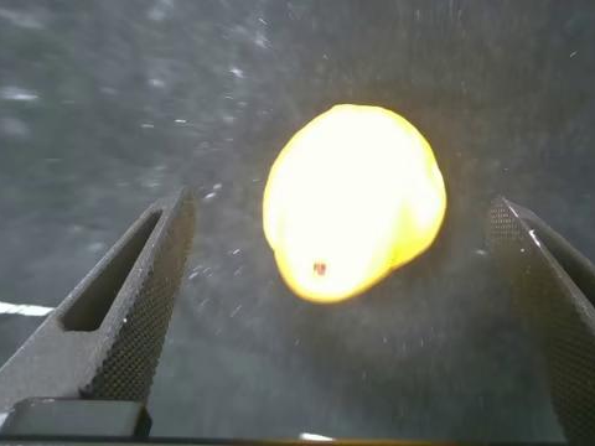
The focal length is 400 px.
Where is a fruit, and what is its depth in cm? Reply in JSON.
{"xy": [352, 205], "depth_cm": 12.5}
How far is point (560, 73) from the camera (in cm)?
16.8
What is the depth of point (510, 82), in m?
0.171
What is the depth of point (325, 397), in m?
0.216
